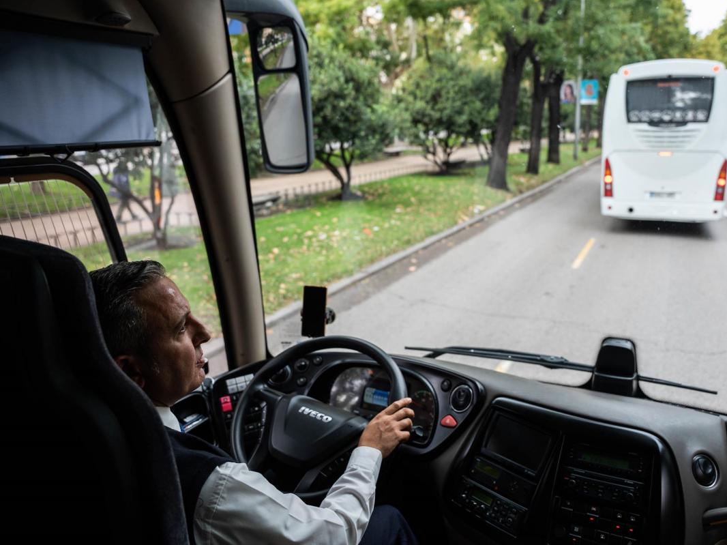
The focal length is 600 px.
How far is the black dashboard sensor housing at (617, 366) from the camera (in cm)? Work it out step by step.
Edges: (614, 336), (614, 394)
Real size ~ 22.6 cm
Size in pixels = 394 - 336 = 58 px
Distance from the camera = focal length * real size / size in pixels = 600 * 22.6 / 58 = 233.8 cm
